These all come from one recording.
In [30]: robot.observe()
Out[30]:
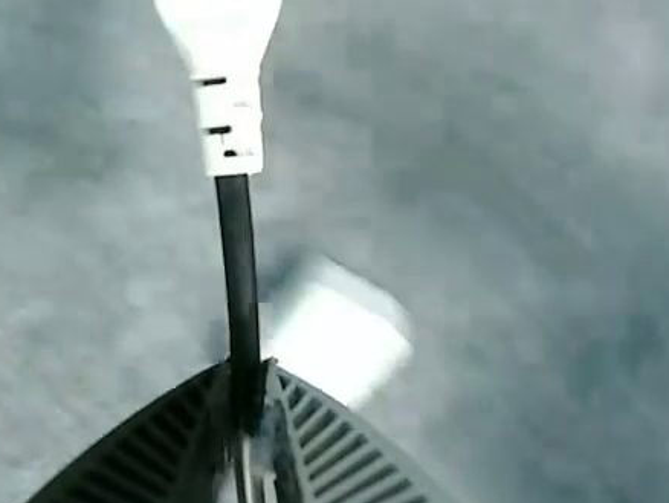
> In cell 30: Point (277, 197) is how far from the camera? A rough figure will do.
roughly 21 centimeters
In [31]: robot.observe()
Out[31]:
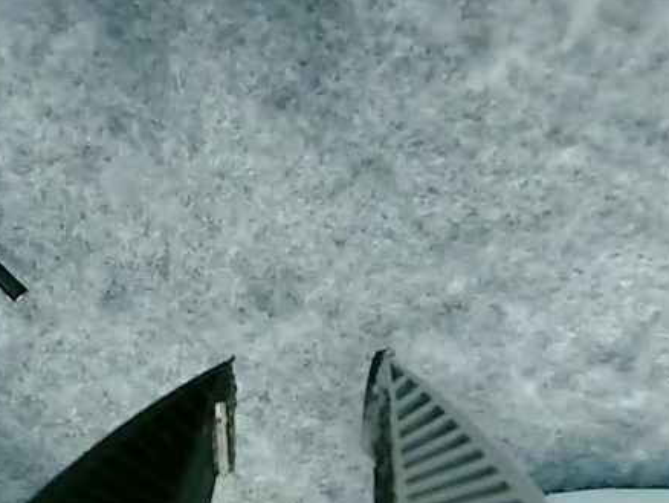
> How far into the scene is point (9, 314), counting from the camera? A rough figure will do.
roughly 24 centimeters
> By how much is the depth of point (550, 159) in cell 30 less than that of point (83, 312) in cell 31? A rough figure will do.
4 centimeters
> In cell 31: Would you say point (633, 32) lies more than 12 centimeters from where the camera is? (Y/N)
Y
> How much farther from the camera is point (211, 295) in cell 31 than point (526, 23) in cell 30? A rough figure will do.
4 centimeters
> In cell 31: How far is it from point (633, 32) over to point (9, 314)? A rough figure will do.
roughly 22 centimeters
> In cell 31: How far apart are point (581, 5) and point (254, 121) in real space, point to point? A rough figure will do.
roughly 9 centimeters
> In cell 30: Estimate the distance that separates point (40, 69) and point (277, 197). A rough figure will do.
roughly 8 centimeters
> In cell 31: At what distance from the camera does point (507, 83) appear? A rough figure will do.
roughly 20 centimeters
